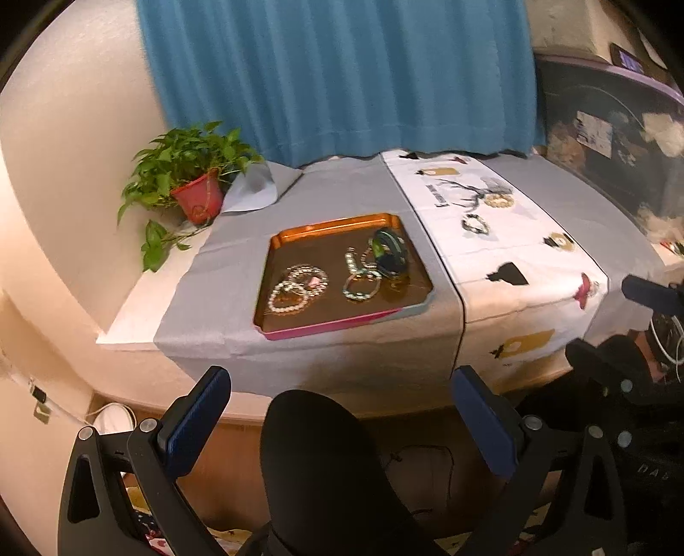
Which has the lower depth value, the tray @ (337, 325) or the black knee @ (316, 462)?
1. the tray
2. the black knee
2.
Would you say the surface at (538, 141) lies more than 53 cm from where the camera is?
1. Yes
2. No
1.
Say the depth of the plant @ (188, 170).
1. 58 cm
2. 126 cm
1.
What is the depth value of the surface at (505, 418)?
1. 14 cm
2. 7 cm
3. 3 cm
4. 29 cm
2.
